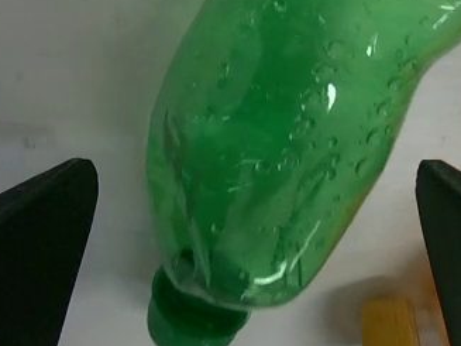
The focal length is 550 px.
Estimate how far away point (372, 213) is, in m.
0.193
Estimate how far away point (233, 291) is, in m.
0.122
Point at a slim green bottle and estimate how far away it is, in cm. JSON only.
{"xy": [313, 76], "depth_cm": 10.7}
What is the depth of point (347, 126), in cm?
11.3
